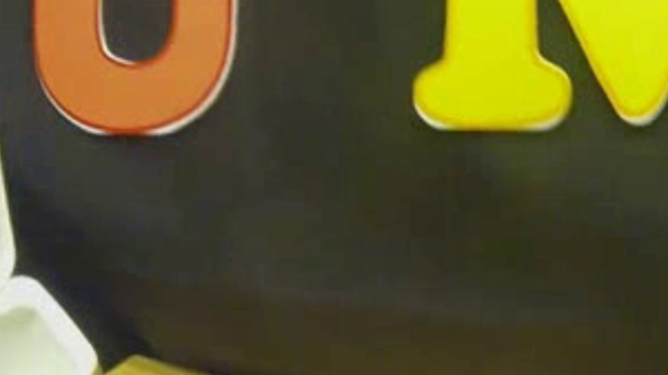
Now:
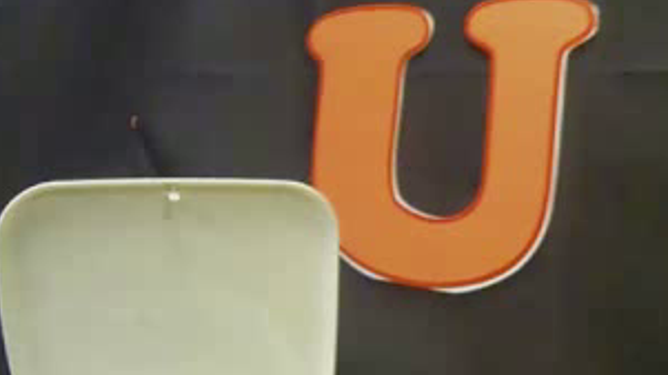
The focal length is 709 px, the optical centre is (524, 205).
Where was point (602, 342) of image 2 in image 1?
[294, 165]
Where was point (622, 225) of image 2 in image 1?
[294, 46]
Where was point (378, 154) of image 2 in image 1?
[86, 13]
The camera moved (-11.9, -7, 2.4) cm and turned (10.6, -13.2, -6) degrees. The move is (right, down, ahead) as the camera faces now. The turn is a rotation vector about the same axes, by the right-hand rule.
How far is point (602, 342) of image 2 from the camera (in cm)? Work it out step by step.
Same point in image 1: (294, 165)
Lens distortion: too large to triangulate
Depth by eye: about 56.1 cm
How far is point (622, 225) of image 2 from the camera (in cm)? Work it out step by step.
Same point in image 1: (294, 46)
Lens distortion: too large to triangulate
Depth by eye: about 54.9 cm
